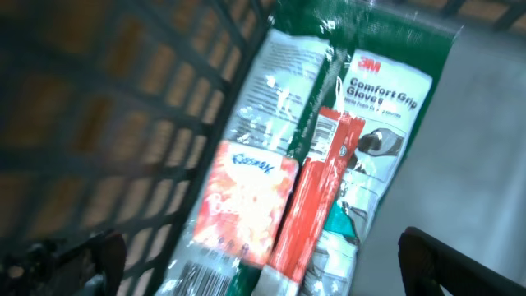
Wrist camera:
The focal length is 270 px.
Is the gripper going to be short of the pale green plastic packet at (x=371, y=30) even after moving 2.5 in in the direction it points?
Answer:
yes
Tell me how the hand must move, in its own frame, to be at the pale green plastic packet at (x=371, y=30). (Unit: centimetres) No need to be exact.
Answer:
right: 8 cm, up: 6 cm, forward: 14 cm
